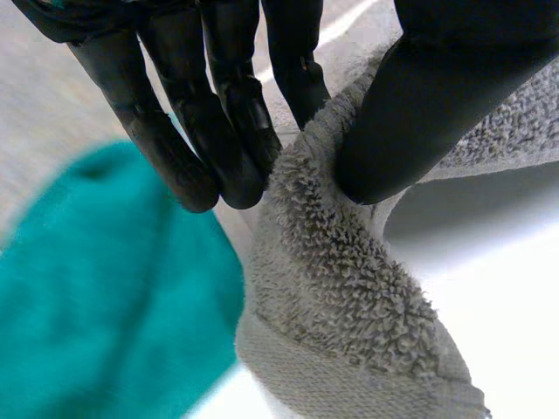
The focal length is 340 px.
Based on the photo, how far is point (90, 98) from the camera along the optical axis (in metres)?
0.515

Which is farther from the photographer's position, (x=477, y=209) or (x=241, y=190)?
(x=477, y=209)

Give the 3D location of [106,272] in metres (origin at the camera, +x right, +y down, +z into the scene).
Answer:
(-0.125, 0.044, 0.246)

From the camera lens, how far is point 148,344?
236mm

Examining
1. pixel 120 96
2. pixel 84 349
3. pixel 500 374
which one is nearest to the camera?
pixel 120 96

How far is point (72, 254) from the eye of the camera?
0.798 ft

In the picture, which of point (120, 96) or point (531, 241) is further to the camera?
point (531, 241)

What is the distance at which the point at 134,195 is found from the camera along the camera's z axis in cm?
27.3

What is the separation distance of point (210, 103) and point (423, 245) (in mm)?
167

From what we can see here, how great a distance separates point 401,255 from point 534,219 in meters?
0.084

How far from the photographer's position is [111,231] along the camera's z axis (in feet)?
0.837

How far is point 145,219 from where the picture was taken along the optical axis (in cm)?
27.2

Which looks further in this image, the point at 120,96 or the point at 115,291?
the point at 115,291

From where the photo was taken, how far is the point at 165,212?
0.969 ft

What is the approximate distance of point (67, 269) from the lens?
0.240 metres

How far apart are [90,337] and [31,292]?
0.052 m

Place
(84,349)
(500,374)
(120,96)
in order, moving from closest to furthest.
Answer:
1. (120,96)
2. (500,374)
3. (84,349)

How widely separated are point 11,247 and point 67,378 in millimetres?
104

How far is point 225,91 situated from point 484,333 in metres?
0.178

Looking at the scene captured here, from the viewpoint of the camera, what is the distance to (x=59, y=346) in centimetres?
22.2

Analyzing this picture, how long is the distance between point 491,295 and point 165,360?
204mm

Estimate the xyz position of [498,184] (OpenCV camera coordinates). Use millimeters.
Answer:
(151, -19, 235)

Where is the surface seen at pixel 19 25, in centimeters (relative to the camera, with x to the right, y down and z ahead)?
(-34.5, -24.7, 45.1)
